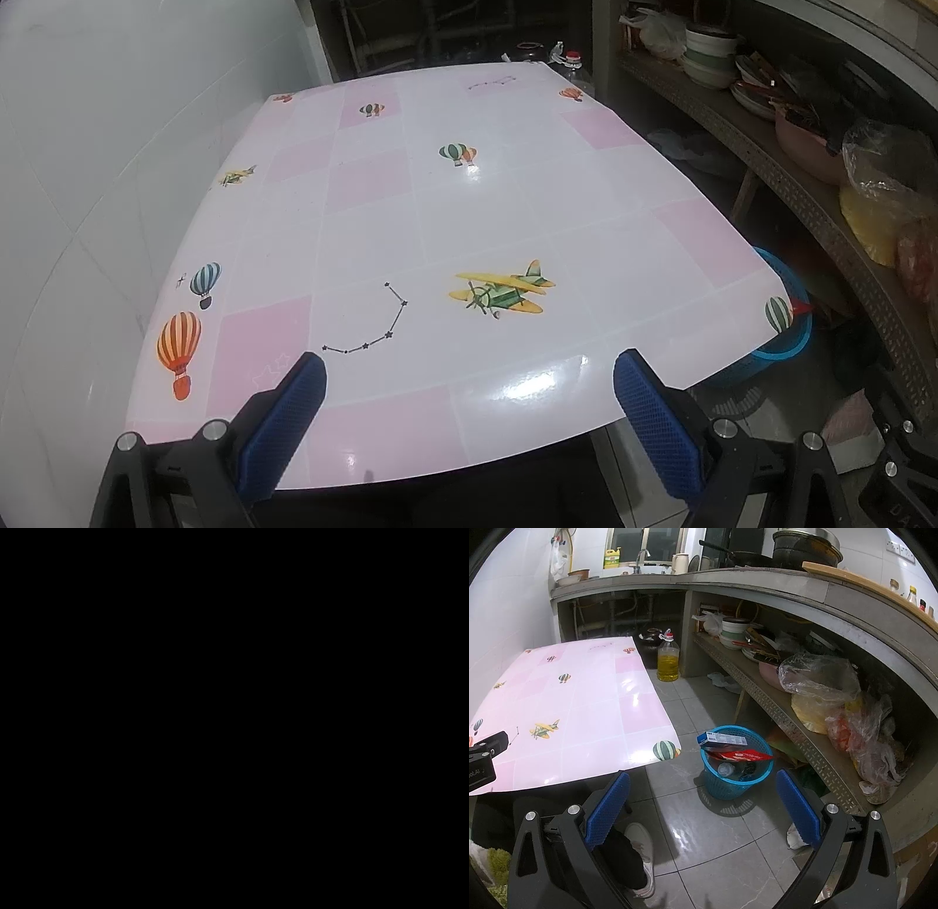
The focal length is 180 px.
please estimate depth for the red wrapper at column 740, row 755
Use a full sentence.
The estimated depth of the red wrapper at column 740, row 755 from the camera is 57.7 cm.

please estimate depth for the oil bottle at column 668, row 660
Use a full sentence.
The estimated depth of the oil bottle at column 668, row 660 from the camera is 121.3 cm.

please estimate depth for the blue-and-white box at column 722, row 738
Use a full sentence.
The estimated depth of the blue-and-white box at column 722, row 738 from the camera is 58.8 cm.

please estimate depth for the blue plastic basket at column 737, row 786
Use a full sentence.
The estimated depth of the blue plastic basket at column 737, row 786 from the camera is 51.9 cm.

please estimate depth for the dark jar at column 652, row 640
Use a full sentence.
The estimated depth of the dark jar at column 652, row 640 from the camera is 122.2 cm.

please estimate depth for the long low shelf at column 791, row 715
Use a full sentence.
The estimated depth of the long low shelf at column 791, row 715 from the camera is 52.3 cm.

